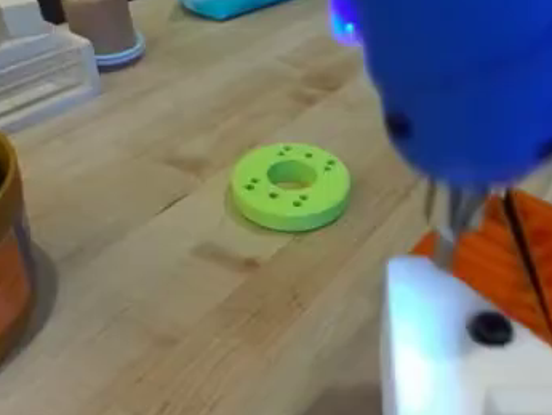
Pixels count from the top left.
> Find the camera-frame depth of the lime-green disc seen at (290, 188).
17.8 in from the camera.
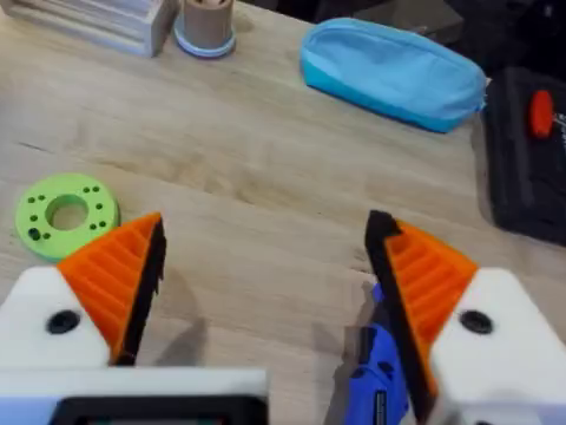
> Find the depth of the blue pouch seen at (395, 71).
20.9 in from the camera.
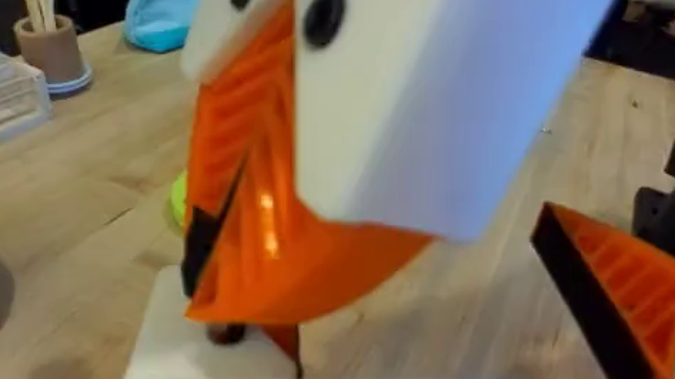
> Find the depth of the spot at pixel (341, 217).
3.6 in from the camera.
